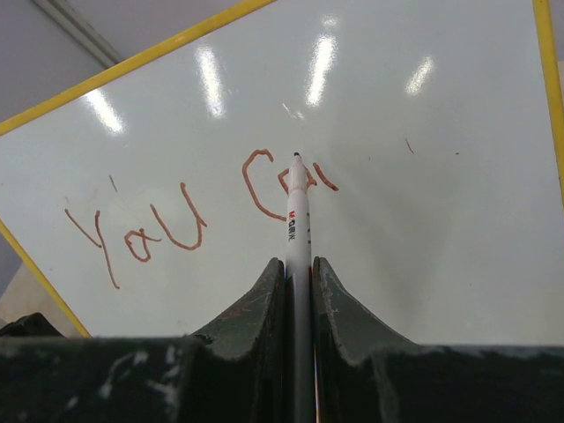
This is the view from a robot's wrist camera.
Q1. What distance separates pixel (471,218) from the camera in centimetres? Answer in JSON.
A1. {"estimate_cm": 20.0}

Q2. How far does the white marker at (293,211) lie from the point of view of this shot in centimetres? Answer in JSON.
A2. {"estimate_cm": 16.0}

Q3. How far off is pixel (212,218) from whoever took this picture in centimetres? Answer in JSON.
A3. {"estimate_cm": 23.8}

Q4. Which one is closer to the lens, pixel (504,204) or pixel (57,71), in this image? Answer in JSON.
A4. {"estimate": "pixel (504,204)"}

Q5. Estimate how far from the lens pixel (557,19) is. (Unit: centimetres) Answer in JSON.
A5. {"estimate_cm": 34.8}

